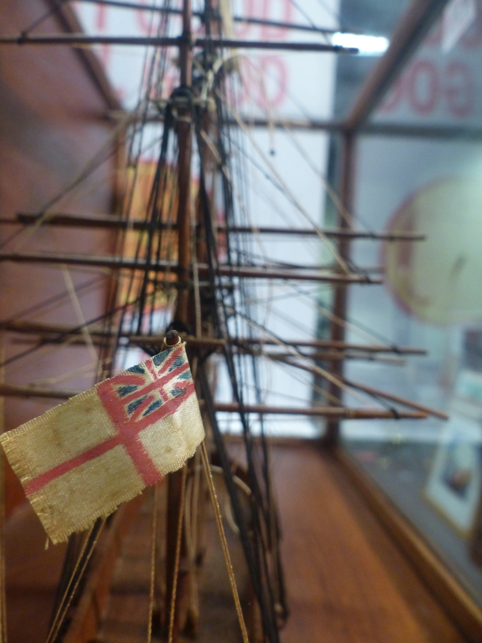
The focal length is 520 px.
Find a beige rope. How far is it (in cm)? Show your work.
Location: (286, 187)
Endpoints: (217, 92), (348, 272)
Size in the image = √((348 - 217)² + (272 - 92)²) = 223 px
True size ≈ 13.0 cm
Depth = focal length · true size / size in the image = 520 · 13.0 / 223 = 30.3 cm
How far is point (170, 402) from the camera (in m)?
0.20
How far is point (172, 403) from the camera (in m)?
0.20
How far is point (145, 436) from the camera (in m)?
0.19
